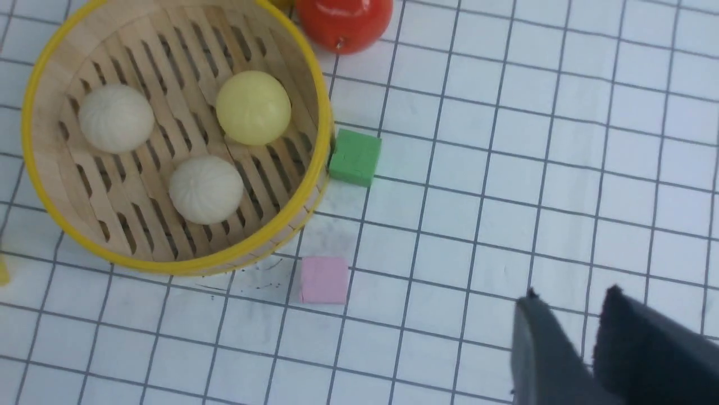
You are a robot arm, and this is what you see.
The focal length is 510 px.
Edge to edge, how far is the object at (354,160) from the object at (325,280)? 6.1cm
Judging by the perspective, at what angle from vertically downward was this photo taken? 10 degrees
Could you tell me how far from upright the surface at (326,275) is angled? 87 degrees
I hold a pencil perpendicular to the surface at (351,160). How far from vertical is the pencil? 1 degree
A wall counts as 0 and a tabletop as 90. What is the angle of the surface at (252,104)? 74 degrees
